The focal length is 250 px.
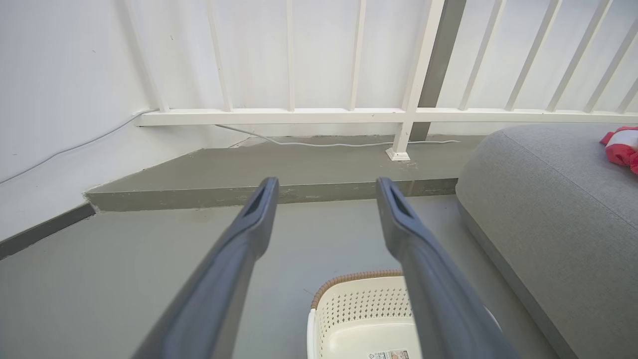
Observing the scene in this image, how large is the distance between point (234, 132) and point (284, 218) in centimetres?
40.5

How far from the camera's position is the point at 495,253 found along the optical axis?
0.554 meters

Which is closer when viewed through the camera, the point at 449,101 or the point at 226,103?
the point at 226,103

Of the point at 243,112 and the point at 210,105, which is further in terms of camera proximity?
the point at 210,105

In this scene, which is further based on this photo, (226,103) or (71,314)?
(226,103)

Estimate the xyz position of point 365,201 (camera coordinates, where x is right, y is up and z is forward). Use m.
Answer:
(0.157, -0.096, 0.802)

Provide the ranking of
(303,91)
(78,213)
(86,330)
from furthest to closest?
(303,91), (78,213), (86,330)

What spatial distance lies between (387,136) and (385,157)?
17.2cm

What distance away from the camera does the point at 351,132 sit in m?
1.054

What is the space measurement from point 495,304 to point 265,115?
769mm

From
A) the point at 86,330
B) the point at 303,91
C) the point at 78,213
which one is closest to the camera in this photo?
the point at 86,330

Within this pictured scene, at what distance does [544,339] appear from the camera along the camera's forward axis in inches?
18.77

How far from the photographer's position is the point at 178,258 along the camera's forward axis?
2.005ft

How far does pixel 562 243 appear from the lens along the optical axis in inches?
15.63

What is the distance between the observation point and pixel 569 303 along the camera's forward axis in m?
0.380

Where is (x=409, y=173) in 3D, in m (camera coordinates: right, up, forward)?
(0.314, -0.002, 0.822)

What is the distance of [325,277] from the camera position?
0.589 metres

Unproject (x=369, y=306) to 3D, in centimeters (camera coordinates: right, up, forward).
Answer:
(10.6, -27.3, 48.9)

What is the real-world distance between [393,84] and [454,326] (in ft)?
3.437

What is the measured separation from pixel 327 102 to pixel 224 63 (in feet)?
1.454

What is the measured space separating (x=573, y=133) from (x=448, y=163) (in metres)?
0.397

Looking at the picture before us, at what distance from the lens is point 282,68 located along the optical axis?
2.963 feet

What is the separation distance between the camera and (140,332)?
18.56 inches
